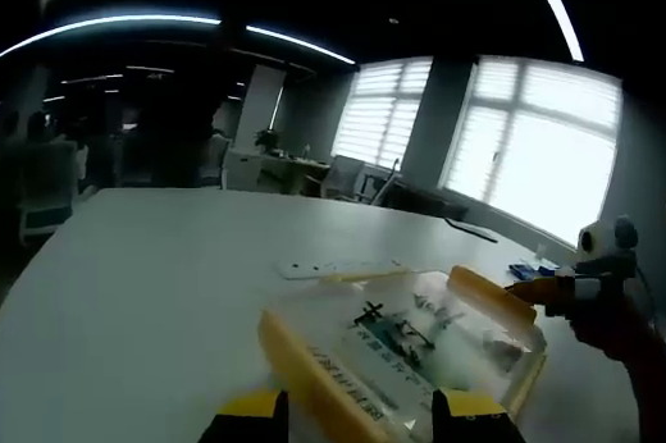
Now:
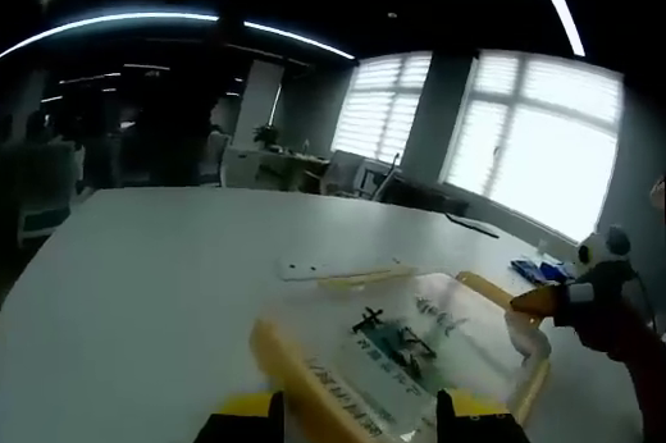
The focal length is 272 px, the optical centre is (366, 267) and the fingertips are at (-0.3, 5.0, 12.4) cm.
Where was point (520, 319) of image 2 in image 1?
[516, 317]
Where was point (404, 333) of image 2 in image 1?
[403, 326]
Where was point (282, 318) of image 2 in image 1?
[285, 311]
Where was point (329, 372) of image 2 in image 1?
[332, 359]
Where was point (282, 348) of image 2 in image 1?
[286, 337]
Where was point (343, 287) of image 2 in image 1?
[345, 283]
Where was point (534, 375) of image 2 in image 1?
[529, 369]
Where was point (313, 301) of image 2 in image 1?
[315, 296]
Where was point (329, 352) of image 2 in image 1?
[331, 343]
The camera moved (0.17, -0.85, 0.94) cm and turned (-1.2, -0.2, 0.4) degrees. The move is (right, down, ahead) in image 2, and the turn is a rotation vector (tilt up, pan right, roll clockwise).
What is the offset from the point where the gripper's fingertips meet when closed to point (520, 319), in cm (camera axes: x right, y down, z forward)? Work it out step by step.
Match in image 1: (516, 317)
Lens distortion: too large to triangulate
Depth by eye ≈ 24.6 cm
Right of the camera ≈ 16.0 cm
Down from the camera ≈ 5.4 cm
From the fingertips = (right, down, depth) − fingertips = (16.0, 5.4, 24.6) − (-0.3, 5.0, 12.4) = (16.3, 0.4, 12.2) cm
Between the fingers? no
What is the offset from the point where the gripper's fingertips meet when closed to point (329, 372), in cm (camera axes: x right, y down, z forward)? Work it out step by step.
Match in image 1: (332, 359)
Lens distortion: too large to triangulate
Depth by eye ≈ 12.7 cm
Right of the camera ≈ -1.8 cm
Down from the camera ≈ 5.2 cm
From the fingertips = (right, down, depth) − fingertips = (-1.8, 5.2, 12.7) − (-0.3, 5.0, 12.4) = (-1.5, 0.2, 0.3) cm
Between the fingers? yes
